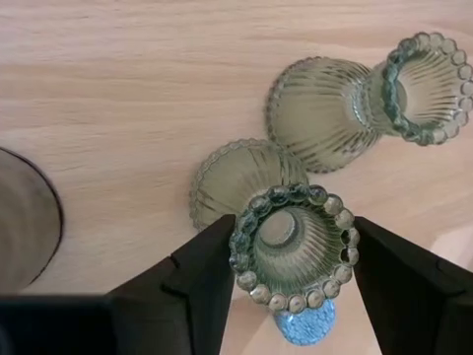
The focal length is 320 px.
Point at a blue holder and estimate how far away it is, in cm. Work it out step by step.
Location: (304, 322)
Endpoints: (282, 333), (334, 318)
Apparent size = sqrt((334 - 282)**2 + (333 - 318)**2) = 54 px
True size ~ 5.7 cm
Distance from the camera = focal length * true size / apparent size = 320 * 5.7 / 54 = 33.8 cm
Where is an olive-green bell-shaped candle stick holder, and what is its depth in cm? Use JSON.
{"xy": [292, 246], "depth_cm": 11.0}
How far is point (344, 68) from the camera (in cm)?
17.5
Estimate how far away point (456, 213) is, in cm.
23.3
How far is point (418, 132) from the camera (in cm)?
11.6
